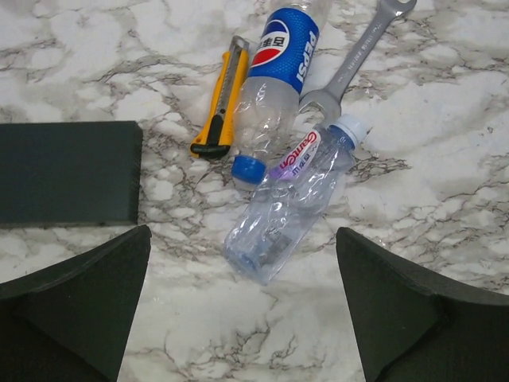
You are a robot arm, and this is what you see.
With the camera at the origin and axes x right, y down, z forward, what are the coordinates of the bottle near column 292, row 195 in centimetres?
(3.5, 0.0, 31.1)
